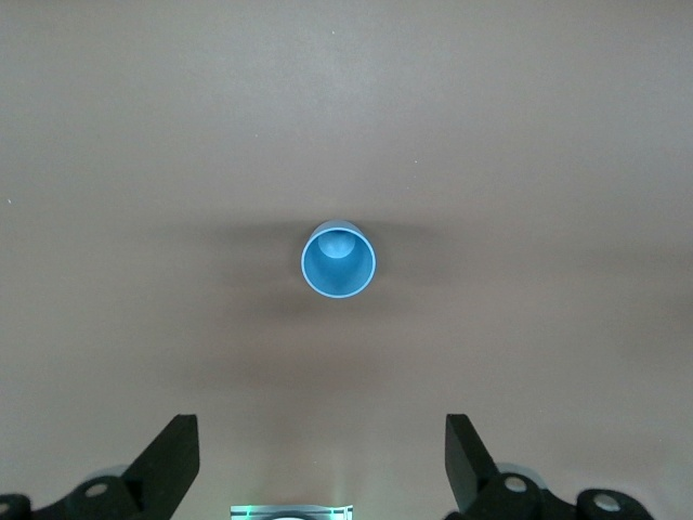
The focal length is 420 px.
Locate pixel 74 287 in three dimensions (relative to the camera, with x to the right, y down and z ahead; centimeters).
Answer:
(-36.3, 3.0, 54.7)

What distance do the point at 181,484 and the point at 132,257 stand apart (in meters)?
0.472

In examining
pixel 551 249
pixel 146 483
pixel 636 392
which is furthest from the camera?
pixel 636 392

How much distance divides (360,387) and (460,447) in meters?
0.513

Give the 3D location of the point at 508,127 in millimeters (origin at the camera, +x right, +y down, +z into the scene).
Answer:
(196, -170, 516)

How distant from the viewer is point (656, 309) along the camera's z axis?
2.003ft

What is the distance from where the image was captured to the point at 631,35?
49.1 centimetres

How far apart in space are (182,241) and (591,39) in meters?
0.554

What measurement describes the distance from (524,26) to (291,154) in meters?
0.309

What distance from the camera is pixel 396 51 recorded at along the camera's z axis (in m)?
0.482

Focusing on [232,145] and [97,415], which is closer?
[232,145]

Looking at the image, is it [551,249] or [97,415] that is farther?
[97,415]

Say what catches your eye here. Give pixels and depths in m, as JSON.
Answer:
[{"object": "blue cup", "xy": [338, 261], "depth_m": 0.546}]

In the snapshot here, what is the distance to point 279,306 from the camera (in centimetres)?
57.4

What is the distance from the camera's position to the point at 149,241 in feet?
1.752

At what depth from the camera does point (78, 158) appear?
1.631ft

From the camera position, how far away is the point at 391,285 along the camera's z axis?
57.4 cm

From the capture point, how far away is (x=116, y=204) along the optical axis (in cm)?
51.7
